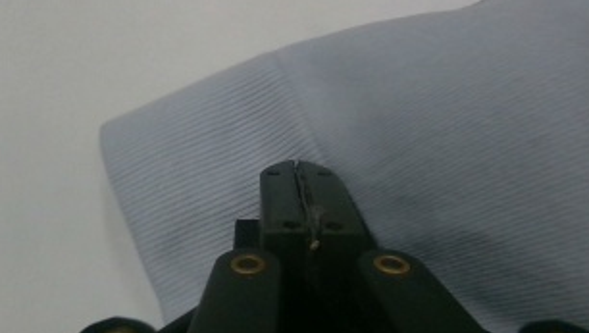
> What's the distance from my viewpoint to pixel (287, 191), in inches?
The camera is 3.6 inches from pixel (287, 191).
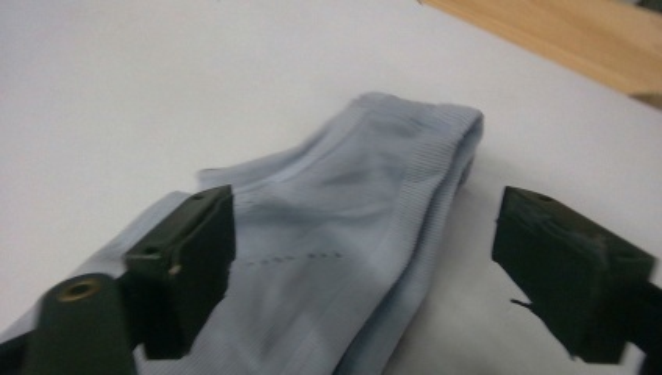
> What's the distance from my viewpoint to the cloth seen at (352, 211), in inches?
The camera is 5.7 inches from the cloth seen at (352, 211).
